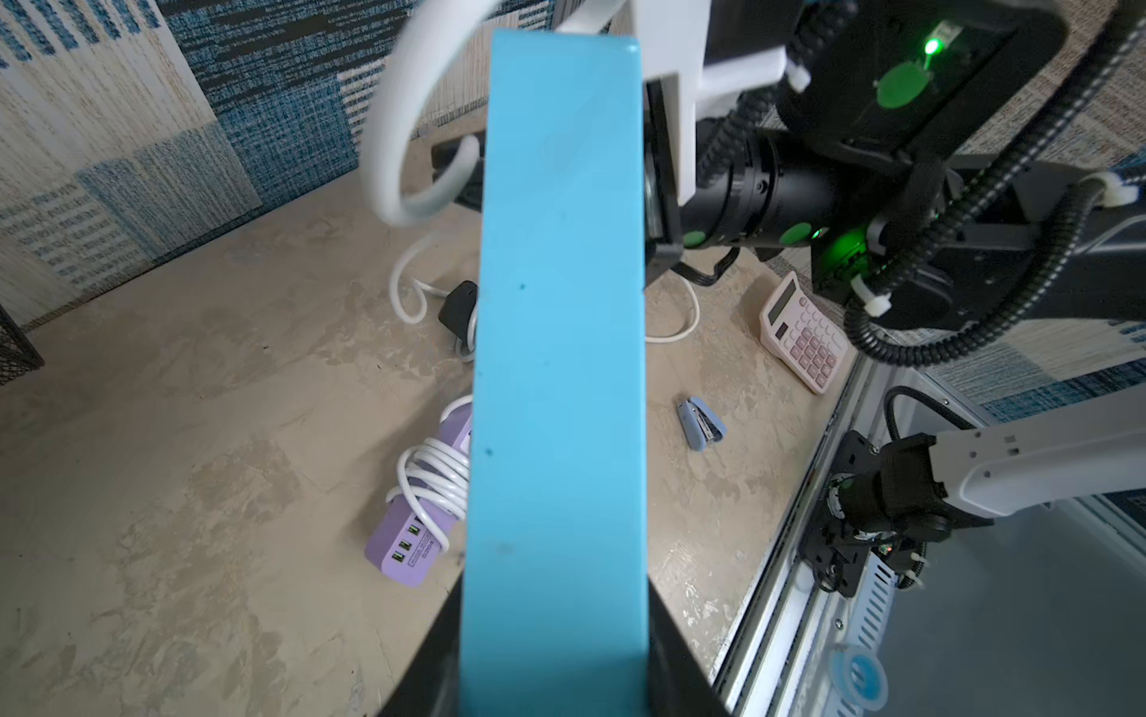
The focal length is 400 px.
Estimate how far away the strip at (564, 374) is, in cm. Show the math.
Physical size ≈ 3.0 cm
Endpoints: (474, 374), (645, 374)
Size in pixels = 645 - 474 = 171 px
Depth = focal length · physical size / size in pixels = 400 · 3.0 / 171 = 7.0 cm
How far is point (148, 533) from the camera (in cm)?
34.6
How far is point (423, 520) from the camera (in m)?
0.336
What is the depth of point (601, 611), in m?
0.063
